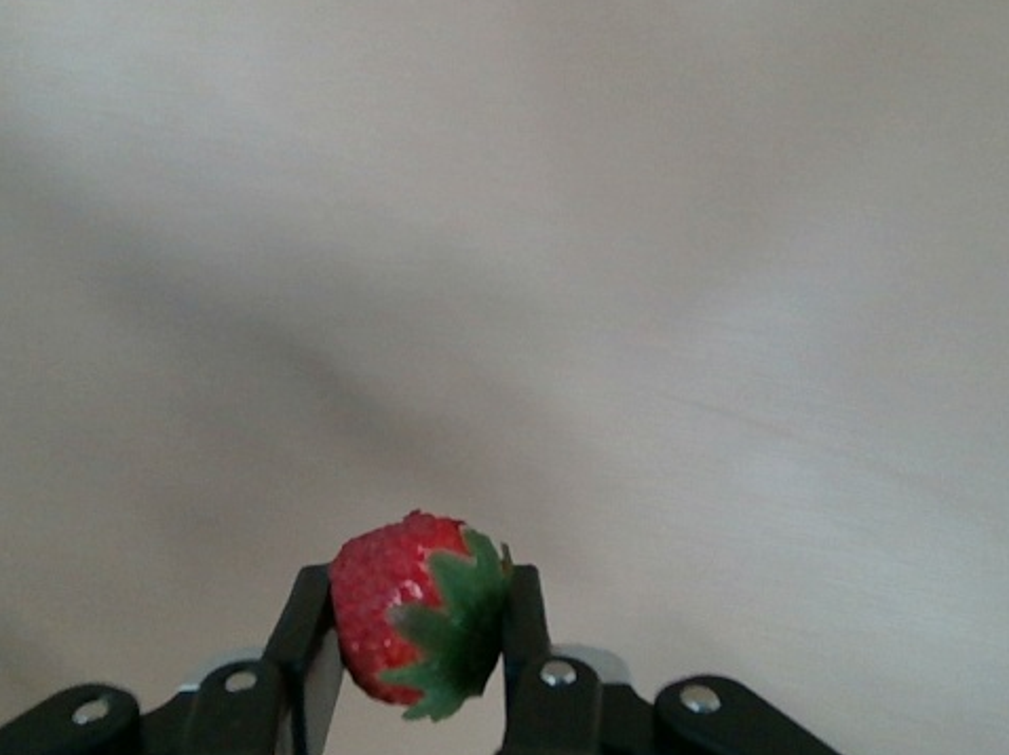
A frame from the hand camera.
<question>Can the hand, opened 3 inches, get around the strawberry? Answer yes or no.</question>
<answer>yes</answer>
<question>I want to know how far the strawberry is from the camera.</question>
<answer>5 inches</answer>
